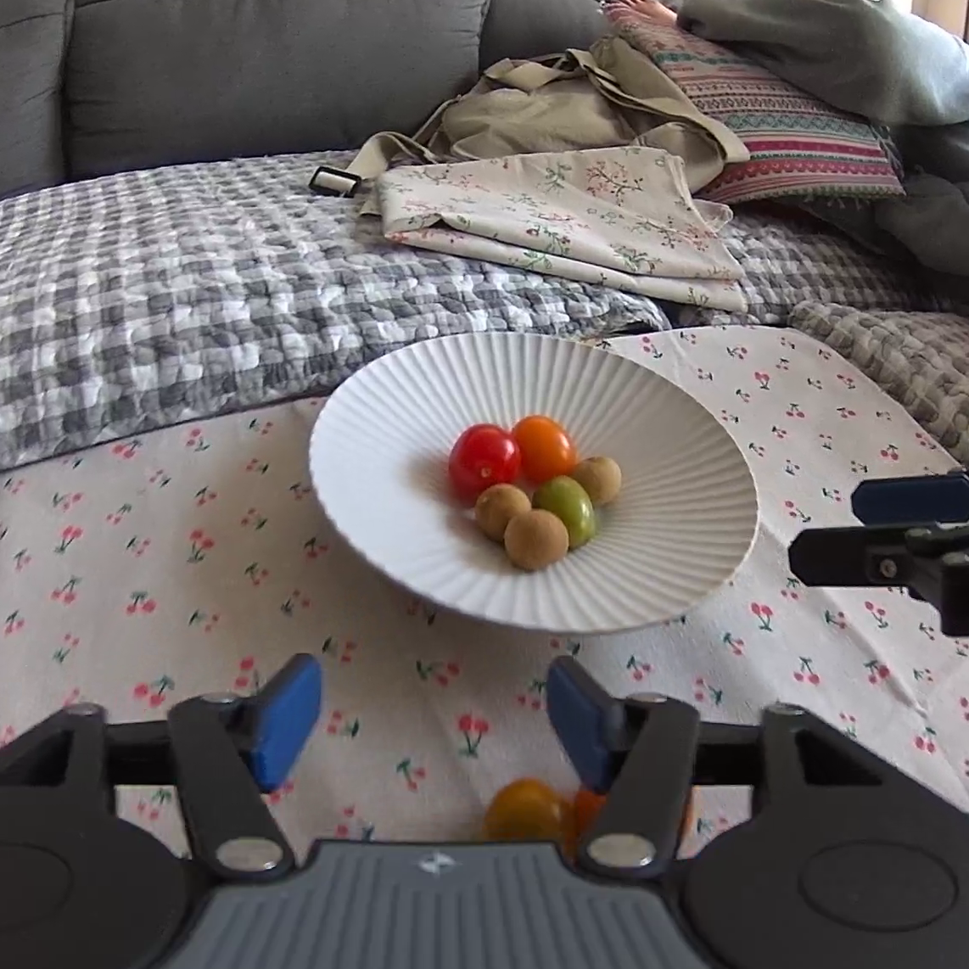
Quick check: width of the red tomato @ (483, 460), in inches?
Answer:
1.4 in
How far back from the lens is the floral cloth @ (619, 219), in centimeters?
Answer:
51.0 cm
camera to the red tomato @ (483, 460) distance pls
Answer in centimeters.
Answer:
29.2 cm
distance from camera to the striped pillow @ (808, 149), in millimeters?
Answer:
517 mm
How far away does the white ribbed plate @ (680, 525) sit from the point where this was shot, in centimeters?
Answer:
28.1 cm
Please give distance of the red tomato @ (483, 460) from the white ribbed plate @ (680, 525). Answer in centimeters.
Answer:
9.8 cm
